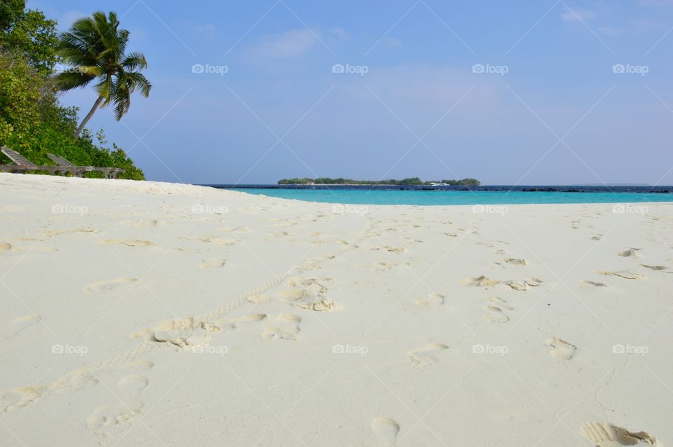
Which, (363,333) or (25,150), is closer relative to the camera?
(363,333)

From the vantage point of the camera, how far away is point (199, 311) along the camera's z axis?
8.84ft

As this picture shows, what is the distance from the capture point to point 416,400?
72.0 inches

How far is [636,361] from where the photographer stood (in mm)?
2221

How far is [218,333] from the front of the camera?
2396 millimetres

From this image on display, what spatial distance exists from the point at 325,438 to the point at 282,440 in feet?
0.54

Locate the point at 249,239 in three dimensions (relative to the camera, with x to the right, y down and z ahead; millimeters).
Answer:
(-949, 179, 4496)

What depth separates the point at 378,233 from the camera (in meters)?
5.50

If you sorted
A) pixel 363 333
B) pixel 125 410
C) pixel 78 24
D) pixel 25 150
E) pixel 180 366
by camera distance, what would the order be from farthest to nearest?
pixel 78 24
pixel 25 150
pixel 363 333
pixel 180 366
pixel 125 410

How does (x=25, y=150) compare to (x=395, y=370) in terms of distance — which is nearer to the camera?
(x=395, y=370)

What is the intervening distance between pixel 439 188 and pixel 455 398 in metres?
69.8

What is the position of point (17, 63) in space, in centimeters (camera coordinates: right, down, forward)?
(-1379, -693, 1789)

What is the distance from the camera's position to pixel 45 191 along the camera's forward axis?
6277 millimetres

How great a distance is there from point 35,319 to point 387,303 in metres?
2.20

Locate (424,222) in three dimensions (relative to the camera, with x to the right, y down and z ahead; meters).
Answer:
(1.46, -0.02, 6.86)

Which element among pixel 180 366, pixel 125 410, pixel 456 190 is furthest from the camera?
pixel 456 190

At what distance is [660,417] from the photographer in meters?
1.75

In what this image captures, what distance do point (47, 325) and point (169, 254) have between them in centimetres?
139

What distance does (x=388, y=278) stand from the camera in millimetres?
3520

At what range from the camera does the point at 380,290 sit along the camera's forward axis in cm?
323

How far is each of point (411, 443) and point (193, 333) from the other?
140 cm

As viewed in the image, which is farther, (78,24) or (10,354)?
(78,24)

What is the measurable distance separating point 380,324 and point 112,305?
1724mm
